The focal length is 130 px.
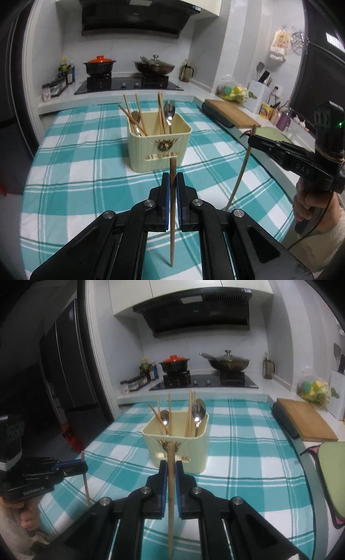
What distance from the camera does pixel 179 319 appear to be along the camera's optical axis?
0.81 meters

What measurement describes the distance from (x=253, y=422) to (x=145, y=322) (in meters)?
1.34

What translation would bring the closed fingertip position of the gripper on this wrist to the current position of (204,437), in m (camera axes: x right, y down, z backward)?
(0.075, -0.017, -0.161)

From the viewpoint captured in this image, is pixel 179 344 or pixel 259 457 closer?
pixel 259 457

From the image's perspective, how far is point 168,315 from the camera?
2.598 ft

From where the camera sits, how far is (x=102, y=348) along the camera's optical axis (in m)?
0.72

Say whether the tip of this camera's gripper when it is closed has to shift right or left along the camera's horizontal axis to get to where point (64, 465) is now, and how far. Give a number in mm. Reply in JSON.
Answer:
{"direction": "left", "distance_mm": 148}

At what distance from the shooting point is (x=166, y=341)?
1.10 meters

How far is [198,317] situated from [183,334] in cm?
26.7

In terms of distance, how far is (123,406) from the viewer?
0.97 meters

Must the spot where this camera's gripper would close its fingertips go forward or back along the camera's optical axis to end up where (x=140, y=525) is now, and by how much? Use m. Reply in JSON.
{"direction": "back", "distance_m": 0.079}

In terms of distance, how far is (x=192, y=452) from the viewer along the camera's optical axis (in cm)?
29.9

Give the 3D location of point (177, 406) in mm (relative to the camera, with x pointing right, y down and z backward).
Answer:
(41, -129, -738)

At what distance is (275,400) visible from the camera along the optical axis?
501mm

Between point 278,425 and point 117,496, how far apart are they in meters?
0.65

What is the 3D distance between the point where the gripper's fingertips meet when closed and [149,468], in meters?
0.28

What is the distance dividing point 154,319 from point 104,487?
122.2cm

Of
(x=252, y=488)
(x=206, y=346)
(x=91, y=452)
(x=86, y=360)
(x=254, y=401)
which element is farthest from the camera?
(x=206, y=346)

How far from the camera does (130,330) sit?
0.97 metres

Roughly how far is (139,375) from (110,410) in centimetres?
39.7

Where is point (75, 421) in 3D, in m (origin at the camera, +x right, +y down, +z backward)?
(-1.127, -0.086, -1.279)

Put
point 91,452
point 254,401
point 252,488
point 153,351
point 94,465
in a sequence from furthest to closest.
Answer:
1. point 153,351
2. point 254,401
3. point 91,452
4. point 94,465
5. point 252,488

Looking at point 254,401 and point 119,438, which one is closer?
point 119,438

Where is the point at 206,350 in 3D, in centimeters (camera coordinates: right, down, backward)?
(33.5, -73.1, -104.0)

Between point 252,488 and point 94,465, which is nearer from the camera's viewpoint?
point 252,488

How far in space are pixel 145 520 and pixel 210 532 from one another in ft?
0.88

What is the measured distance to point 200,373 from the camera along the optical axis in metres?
1.16
